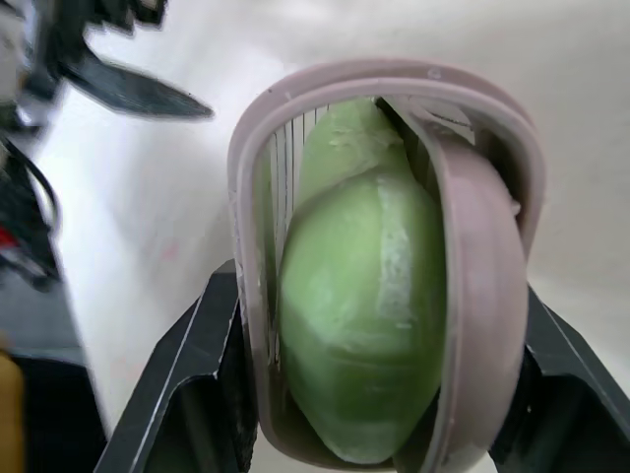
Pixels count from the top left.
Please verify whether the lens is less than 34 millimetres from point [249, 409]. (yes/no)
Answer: No.
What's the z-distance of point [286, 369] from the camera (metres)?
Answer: Around 0.06 metres.
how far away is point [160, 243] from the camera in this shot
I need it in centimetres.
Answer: Around 28 centimetres.
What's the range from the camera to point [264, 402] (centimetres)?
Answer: Around 7 centimetres.
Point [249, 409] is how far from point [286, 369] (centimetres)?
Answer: Around 1 centimetre.
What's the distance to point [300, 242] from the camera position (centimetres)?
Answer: Around 6 centimetres.
